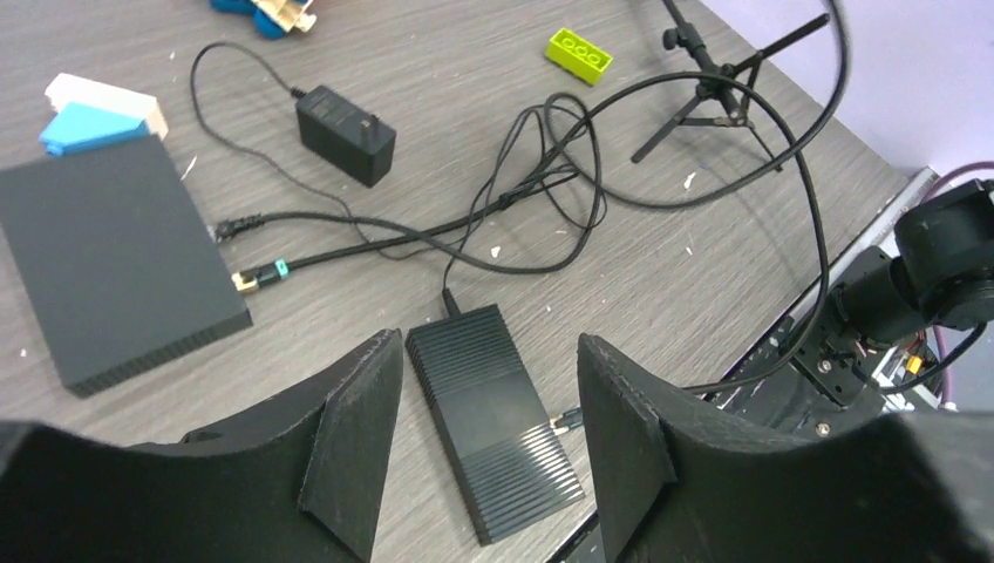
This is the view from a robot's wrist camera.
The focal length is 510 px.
depth reading for the ribbed black box near (516, 475) = 31 centimetres
real length of the plug near (342, 131) = 8 centimetres
the plug near (342, 131) breadth = 5 centimetres
the ribbed black box near (516, 475) width = 7 centimetres
the ribbed black box near (516, 475) size along longest axis = 14 centimetres
